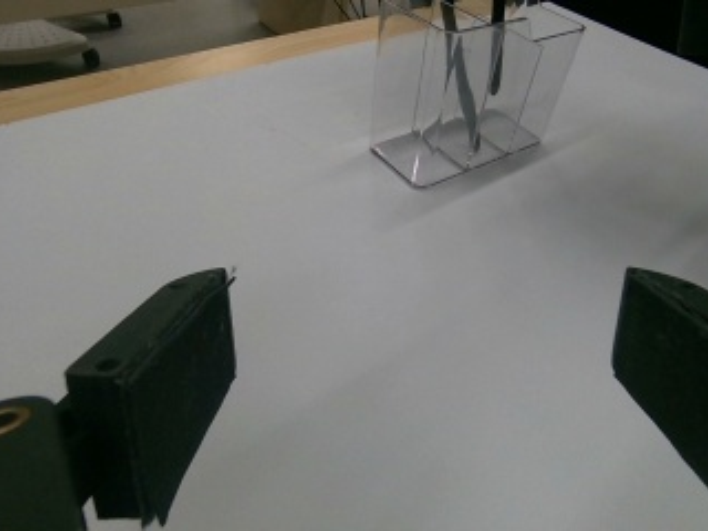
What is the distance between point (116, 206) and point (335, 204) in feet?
0.42

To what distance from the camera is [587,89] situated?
429mm

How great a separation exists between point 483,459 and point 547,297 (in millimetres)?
100

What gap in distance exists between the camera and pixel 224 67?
17.71 inches

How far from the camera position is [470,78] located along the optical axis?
10.41 inches

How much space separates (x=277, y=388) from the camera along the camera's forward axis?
20.8 cm

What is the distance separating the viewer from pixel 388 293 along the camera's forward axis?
248mm

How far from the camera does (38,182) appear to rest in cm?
29.4

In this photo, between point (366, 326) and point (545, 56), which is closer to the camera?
point (366, 326)

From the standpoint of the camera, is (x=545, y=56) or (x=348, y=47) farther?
(x=348, y=47)

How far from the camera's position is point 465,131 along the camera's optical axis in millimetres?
293

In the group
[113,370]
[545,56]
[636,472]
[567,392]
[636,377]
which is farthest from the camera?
[545,56]

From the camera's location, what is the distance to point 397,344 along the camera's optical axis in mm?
226

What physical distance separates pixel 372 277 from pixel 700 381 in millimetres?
188

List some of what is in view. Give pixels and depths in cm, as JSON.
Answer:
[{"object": "brush handle", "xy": [496, 51], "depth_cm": 26.1}, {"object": "organiser", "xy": [410, 105], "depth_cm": 27.9}]

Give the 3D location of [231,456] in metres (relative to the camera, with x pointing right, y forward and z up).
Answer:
(-0.047, 0.187, -0.074)

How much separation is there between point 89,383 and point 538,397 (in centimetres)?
19.3

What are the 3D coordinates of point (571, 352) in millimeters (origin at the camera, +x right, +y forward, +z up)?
(106, 228, -42)
